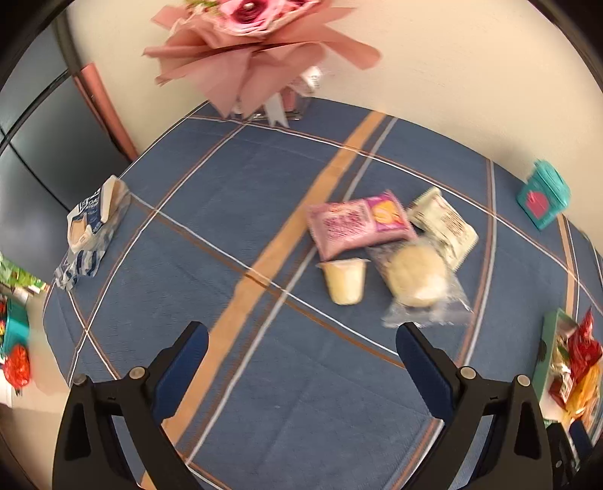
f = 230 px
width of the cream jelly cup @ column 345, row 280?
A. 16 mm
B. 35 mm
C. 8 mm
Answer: B.
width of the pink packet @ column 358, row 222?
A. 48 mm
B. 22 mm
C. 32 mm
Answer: A.
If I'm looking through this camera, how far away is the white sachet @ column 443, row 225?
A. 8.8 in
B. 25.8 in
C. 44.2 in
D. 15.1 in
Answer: A.
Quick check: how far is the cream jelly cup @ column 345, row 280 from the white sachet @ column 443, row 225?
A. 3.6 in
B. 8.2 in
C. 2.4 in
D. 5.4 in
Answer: D.
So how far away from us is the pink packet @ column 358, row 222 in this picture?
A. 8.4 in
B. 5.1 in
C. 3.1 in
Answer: A.
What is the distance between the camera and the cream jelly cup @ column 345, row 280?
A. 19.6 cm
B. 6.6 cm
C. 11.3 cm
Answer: A.
